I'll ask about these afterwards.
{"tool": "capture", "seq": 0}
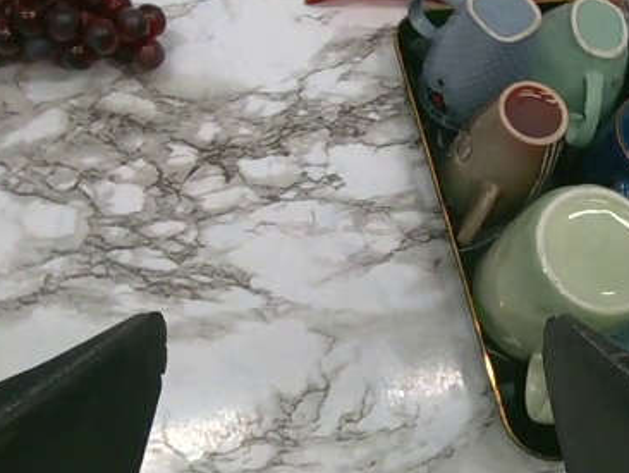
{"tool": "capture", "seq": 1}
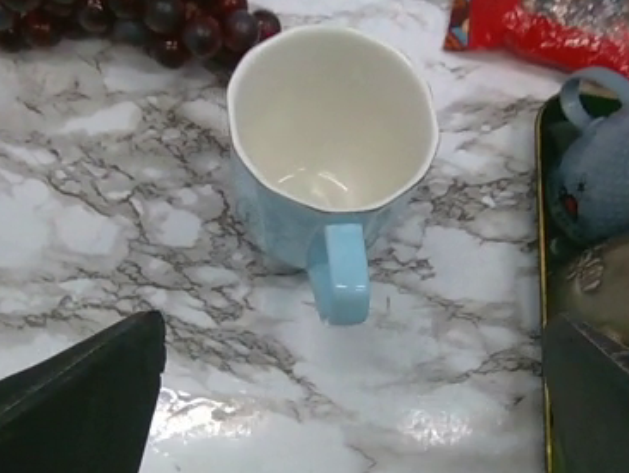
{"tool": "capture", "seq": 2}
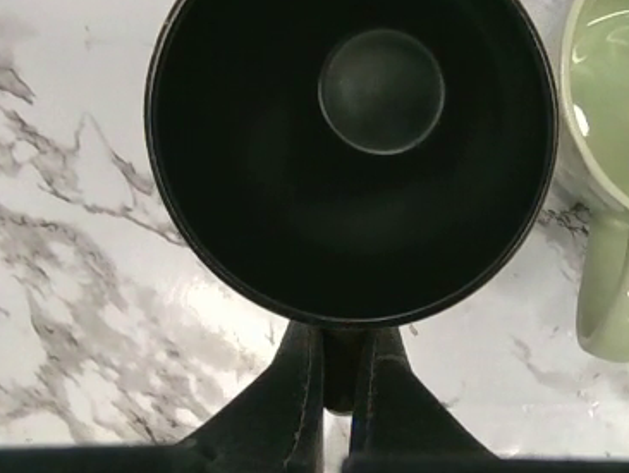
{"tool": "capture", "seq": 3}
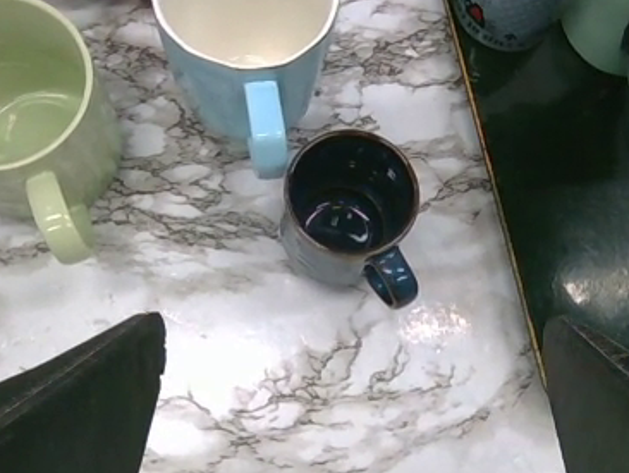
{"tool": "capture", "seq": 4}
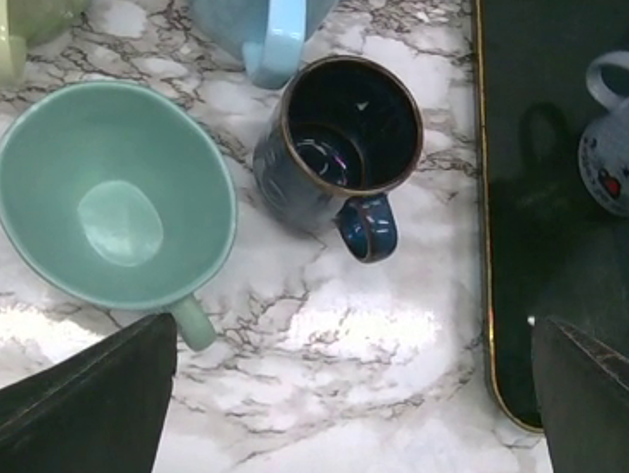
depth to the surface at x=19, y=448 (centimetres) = 9.1
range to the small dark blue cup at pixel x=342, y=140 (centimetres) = 34.8
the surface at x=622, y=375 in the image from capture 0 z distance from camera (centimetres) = 10.0
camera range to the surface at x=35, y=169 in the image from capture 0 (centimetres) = 43.0
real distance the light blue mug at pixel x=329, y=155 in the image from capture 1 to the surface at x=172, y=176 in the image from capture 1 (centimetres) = 10.1
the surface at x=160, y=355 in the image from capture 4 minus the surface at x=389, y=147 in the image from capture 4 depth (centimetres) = -17.5
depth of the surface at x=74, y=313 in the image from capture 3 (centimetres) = 37.1
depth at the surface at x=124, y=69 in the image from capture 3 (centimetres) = 41.1
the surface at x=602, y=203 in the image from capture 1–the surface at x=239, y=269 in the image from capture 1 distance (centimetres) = 19.1
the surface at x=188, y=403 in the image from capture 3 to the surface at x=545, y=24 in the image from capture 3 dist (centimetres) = 30.5
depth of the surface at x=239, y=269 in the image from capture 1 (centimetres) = 35.3
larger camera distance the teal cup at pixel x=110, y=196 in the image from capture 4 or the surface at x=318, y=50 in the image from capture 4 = surface at x=318, y=50 in the image from capture 4
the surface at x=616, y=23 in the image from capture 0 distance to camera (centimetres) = 43.3
